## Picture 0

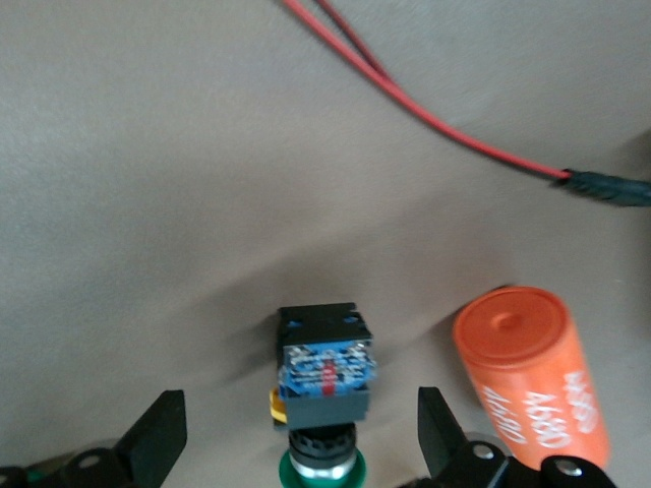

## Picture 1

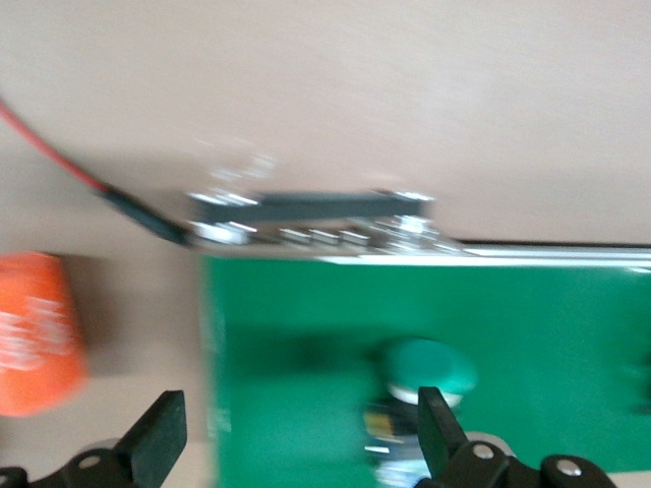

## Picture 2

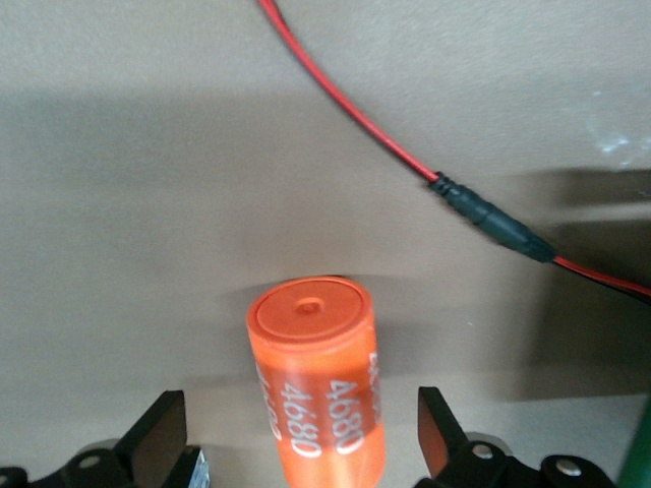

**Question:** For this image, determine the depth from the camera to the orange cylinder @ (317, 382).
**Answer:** Approx. 13.1 cm

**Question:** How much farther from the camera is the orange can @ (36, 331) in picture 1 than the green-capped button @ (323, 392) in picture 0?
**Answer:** 6.8 cm

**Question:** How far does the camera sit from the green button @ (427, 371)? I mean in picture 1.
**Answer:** Approx. 20.8 cm

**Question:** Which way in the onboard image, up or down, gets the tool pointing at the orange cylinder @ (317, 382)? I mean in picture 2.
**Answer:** Up

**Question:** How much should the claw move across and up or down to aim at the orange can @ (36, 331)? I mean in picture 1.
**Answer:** 15.1 cm left / 1.2 cm up

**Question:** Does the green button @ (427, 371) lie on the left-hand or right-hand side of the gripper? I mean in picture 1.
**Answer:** Right

